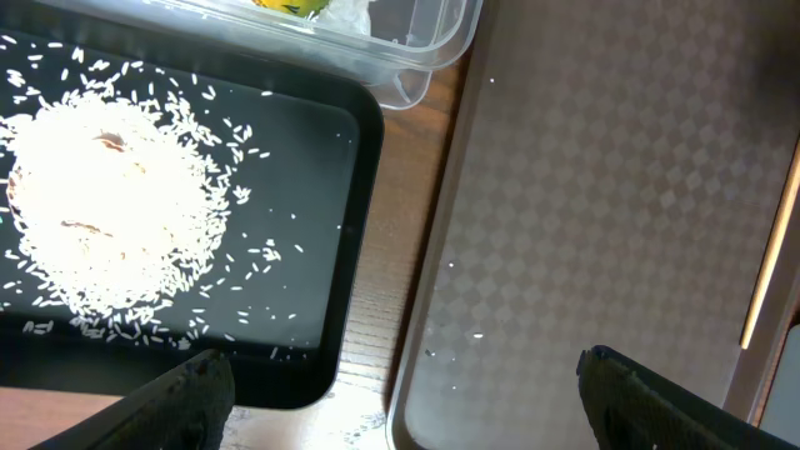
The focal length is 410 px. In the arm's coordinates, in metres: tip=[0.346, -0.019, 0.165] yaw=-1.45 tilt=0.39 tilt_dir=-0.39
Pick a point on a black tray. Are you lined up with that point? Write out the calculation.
Black tray: pixel (318, 123)
Spot straight below the gripper: (349, 248)
Error right in the image ≈ -0.019 m
Error up in the image ≈ 0.077 m
Image right, in the arm's axes = (cos(yaw), sin(yaw)) = (cos(-1.45), sin(-1.45)) = (0.121, -0.993)
Image up, in the arm's axes = (-sin(yaw), cos(yaw)) = (0.993, 0.121)
Move = error right · image right + error up · image up = -0.019 · (0.121, -0.993) + 0.077 · (0.993, 0.121) = (0.074, 0.028) m
Target = tip + move = (0.346, -0.019) + (0.074, 0.028) = (0.420, 0.009) m
Distance to move = √(0.074² + 0.028²) = 0.079 m
Lined up (within 0.02 m)? 0.079 ≥ 0.02, so no
